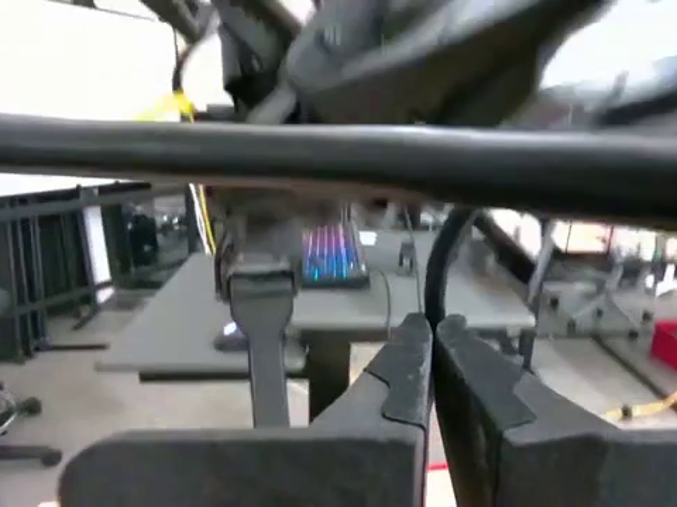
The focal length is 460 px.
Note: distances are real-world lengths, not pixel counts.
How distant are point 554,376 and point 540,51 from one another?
103.78 inches

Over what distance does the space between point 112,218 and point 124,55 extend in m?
0.982

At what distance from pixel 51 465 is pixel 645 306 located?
11.697ft

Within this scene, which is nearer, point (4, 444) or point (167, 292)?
point (167, 292)

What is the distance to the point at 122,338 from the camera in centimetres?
90.6

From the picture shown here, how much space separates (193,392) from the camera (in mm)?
2255

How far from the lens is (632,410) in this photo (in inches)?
81.09

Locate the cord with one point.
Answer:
[436,283]

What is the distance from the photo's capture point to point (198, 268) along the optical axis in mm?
1266

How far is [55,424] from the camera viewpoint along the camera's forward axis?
6.682ft

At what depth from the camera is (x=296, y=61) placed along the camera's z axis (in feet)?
0.445

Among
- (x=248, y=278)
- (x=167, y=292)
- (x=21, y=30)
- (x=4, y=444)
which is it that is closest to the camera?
(x=248, y=278)

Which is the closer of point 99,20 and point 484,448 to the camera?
point 484,448

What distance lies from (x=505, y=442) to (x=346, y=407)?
21 mm

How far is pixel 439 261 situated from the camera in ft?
0.340

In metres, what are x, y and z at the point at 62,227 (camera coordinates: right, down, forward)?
(-1.511, -0.143, 2.681)

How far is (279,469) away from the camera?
3.6 cm

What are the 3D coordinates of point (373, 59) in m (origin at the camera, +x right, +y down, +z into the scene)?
(0.010, -0.055, 0.130)
